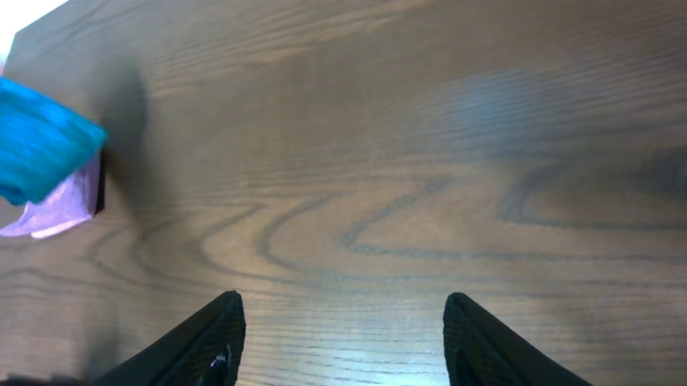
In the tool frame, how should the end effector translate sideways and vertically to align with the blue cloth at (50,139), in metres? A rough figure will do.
Left: 0.33 metres, down: 0.04 metres
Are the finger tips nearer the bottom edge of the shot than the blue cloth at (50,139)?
Yes
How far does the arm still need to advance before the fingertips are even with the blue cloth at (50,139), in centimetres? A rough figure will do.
30 centimetres
